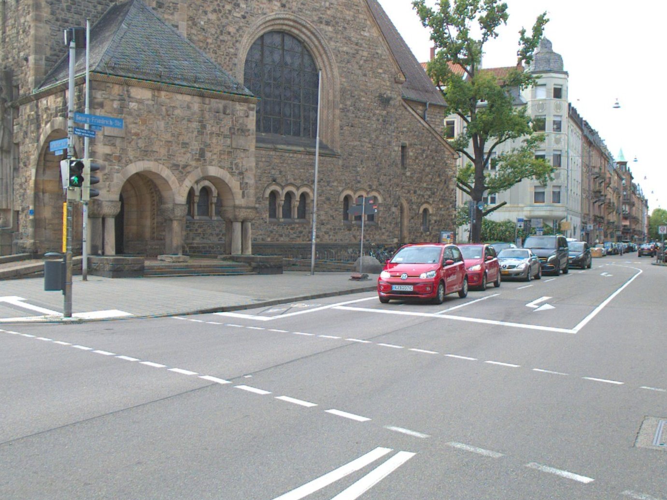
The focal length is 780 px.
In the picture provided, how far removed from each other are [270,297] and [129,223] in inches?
627

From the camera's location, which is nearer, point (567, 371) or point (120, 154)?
point (567, 371)

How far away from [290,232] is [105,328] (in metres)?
27.6

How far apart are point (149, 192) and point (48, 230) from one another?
16.1 feet

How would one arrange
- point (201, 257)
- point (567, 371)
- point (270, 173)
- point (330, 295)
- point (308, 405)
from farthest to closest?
point (270, 173)
point (201, 257)
point (330, 295)
point (567, 371)
point (308, 405)

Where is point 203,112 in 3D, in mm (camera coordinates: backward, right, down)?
(-29842, -5006, -5051)

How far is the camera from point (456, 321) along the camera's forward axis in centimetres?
1550

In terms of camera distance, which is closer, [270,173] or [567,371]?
[567,371]

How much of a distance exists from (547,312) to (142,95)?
1703 cm

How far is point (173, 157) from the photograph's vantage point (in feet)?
95.1

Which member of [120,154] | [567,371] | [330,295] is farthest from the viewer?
[120,154]

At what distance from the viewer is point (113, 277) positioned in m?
25.5

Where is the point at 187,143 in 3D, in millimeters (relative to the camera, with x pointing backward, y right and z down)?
(-29348, -5513, -3854)

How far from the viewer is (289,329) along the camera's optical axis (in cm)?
1418

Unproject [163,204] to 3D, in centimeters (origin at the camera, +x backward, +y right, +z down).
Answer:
(-2966, -652, -165)

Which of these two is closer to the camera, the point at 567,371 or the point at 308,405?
the point at 308,405

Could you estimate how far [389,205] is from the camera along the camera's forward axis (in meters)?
46.9

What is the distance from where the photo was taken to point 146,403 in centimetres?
723

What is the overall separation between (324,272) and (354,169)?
1322cm

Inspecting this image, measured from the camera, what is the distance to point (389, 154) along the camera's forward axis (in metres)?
46.8

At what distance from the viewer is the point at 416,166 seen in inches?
1973

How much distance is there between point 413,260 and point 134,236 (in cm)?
1688

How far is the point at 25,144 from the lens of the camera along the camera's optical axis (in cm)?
3156
